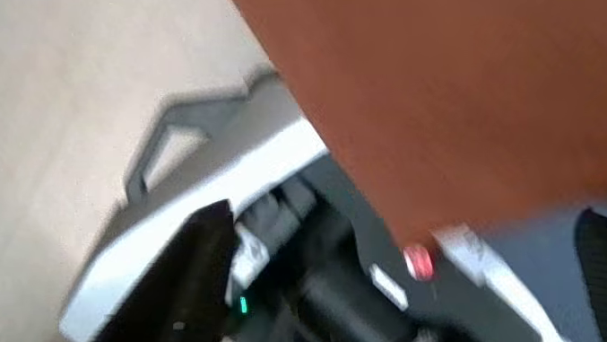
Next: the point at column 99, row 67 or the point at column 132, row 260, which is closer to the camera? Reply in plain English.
Should be the point at column 132, row 260.
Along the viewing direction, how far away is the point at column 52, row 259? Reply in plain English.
Maybe 124.6 cm.
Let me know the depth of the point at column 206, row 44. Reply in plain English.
Around 89.6 cm.
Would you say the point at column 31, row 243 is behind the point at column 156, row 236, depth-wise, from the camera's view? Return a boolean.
true
